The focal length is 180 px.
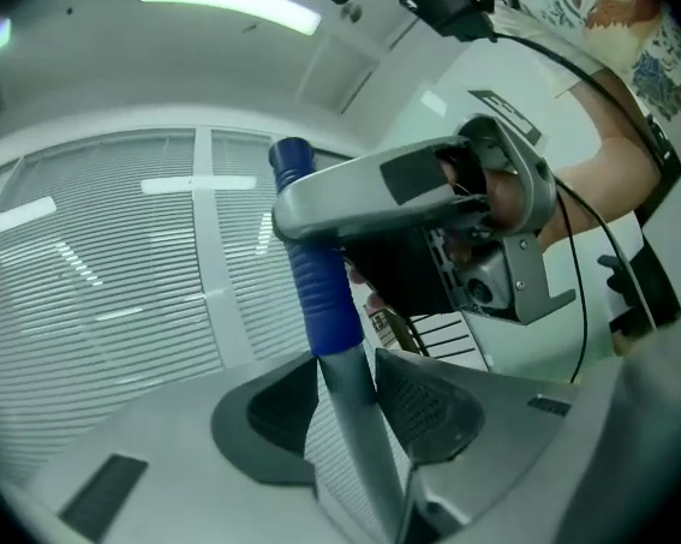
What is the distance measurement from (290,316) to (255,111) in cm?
162.5

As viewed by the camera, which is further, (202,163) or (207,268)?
(202,163)

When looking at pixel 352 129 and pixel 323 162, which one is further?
pixel 352 129

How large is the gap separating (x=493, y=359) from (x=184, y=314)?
1.697 metres

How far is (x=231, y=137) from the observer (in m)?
0.818

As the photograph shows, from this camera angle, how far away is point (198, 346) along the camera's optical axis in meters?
0.409

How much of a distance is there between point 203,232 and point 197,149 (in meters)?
0.546

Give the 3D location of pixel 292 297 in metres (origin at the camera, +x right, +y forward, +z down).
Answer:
(-0.171, 0.632, 0.091)

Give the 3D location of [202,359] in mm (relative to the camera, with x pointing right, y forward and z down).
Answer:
(-373, 400, 245)

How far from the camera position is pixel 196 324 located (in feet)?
1.407

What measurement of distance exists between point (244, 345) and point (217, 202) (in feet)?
1.834

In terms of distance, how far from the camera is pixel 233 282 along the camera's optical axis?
54.0cm

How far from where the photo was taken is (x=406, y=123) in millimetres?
1202

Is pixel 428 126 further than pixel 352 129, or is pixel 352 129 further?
pixel 352 129

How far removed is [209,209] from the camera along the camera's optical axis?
586 mm

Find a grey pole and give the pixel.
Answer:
[359, 432]

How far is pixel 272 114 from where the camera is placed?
45.78 inches

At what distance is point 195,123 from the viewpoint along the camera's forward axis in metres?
0.709
